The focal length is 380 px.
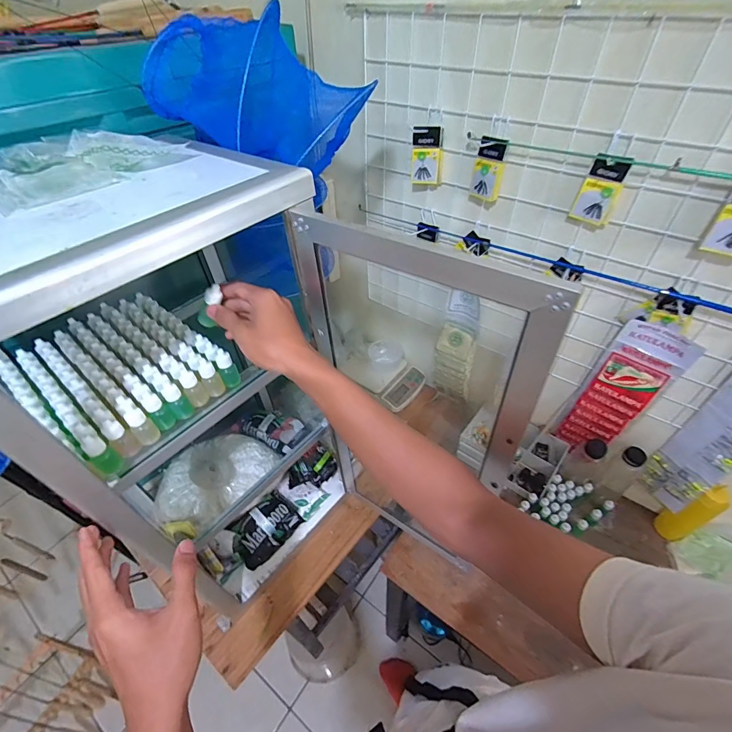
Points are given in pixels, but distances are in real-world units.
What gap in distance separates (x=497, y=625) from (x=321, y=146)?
2.975ft

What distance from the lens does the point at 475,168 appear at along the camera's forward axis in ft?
2.171

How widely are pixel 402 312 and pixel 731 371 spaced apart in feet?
2.112

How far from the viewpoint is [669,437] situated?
0.742m

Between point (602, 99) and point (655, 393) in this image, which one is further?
point (655, 393)

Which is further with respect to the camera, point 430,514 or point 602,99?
point 602,99

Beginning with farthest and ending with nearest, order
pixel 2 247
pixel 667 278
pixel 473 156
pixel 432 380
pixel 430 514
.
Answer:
pixel 432 380 → pixel 473 156 → pixel 667 278 → pixel 430 514 → pixel 2 247

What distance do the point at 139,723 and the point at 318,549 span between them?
0.493 meters

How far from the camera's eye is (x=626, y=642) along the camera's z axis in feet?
0.829

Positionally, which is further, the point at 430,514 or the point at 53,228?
the point at 430,514

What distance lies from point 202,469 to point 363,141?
719 millimetres

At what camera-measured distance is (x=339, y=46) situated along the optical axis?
2.258 feet

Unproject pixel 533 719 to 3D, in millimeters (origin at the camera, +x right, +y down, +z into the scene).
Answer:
(142, 301, 321)

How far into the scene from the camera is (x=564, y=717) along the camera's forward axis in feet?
0.952

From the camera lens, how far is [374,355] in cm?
106.6

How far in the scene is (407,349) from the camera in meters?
1.073

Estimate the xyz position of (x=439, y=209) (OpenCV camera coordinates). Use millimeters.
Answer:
(149, -318, 764)

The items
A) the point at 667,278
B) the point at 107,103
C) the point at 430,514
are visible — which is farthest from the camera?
the point at 667,278

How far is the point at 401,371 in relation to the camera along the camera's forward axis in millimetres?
1069

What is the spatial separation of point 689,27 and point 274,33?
0.502 metres

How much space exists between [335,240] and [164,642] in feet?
1.283

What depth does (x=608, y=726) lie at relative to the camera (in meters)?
0.250

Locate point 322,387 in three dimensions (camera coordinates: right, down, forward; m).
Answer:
(-0.047, 0.024, 0.412)
